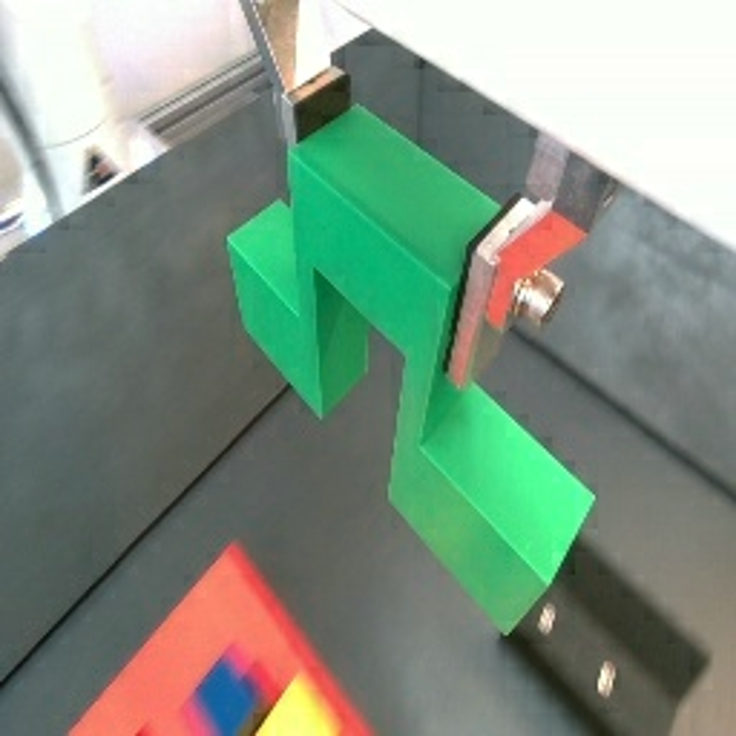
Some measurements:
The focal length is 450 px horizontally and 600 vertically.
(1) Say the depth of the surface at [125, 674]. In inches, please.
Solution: 12.1 inches
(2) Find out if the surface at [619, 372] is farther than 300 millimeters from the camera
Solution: yes
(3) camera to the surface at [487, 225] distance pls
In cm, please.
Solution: 11.5 centimeters
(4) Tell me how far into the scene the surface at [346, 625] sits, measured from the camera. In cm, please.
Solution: 37.4 centimeters
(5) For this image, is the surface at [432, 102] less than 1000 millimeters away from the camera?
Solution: yes
